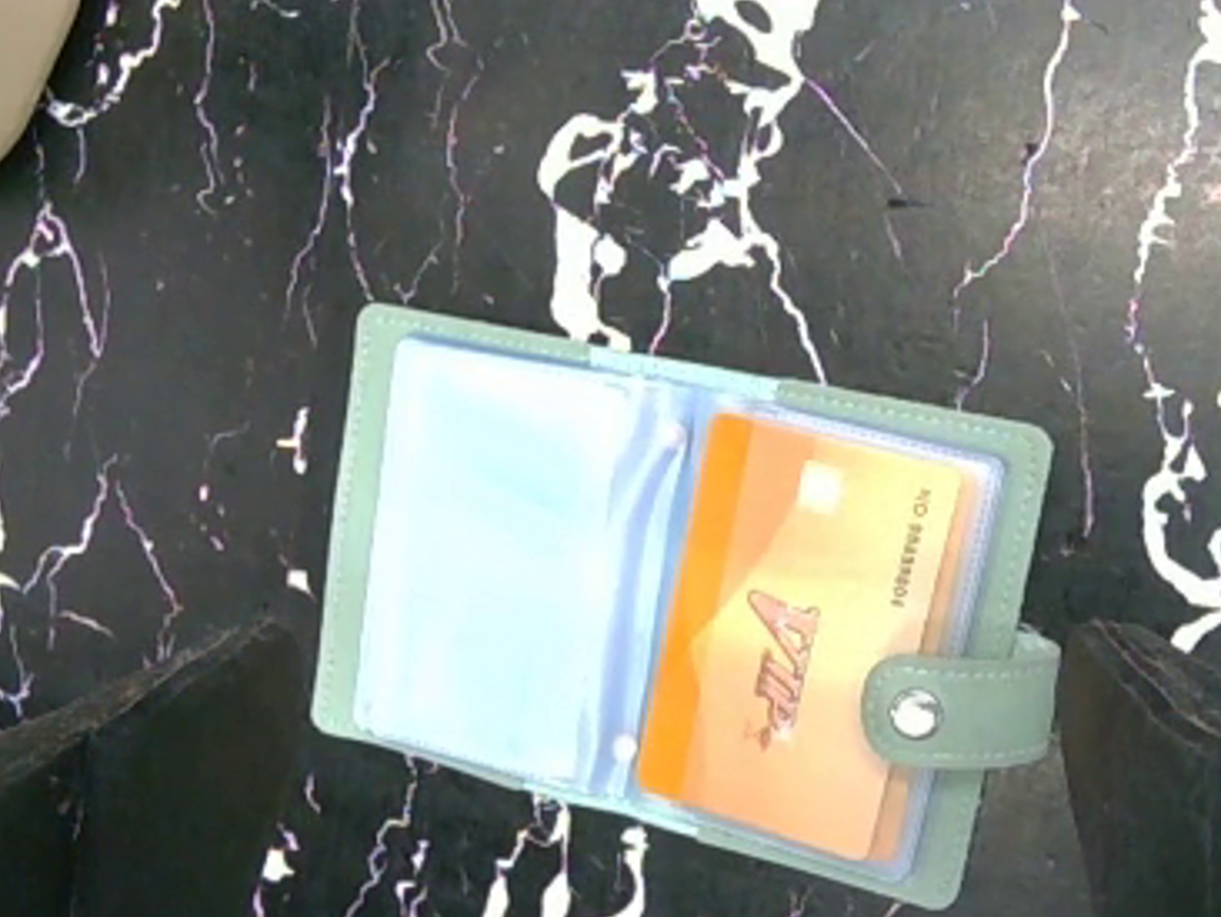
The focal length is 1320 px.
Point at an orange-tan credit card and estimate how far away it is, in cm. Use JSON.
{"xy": [819, 535], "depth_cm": 27.3}
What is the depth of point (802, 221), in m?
0.276
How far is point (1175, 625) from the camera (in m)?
0.262
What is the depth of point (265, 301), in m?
0.316
